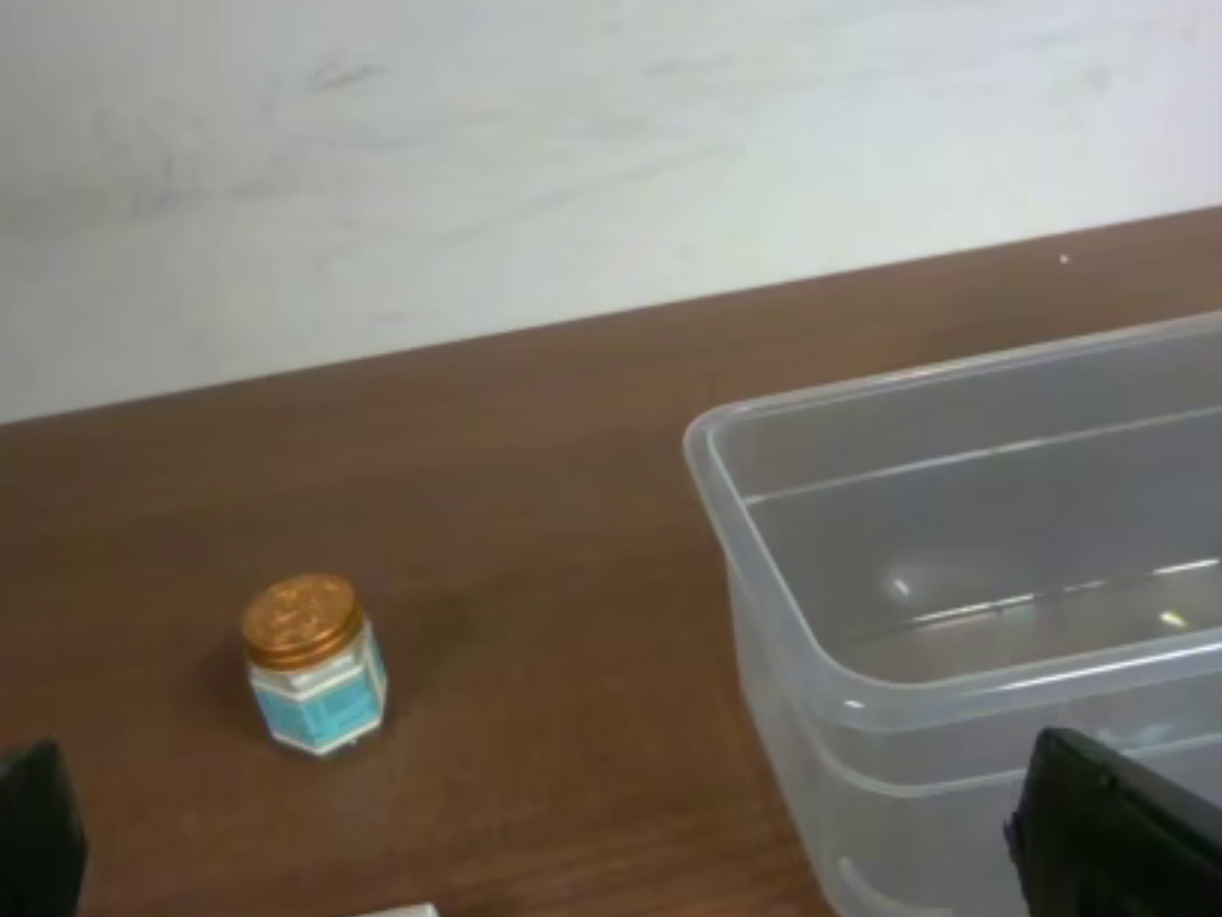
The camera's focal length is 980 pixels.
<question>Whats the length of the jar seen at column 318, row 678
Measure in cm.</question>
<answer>5.9 centimetres.</answer>
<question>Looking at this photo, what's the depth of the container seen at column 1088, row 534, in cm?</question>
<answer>33.8 centimetres.</answer>
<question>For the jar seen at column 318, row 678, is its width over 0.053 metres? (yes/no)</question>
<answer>No.</answer>
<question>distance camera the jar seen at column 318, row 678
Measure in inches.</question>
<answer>12.4 inches.</answer>
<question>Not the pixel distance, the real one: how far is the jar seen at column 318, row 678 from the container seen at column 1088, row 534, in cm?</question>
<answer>26.8 centimetres.</answer>
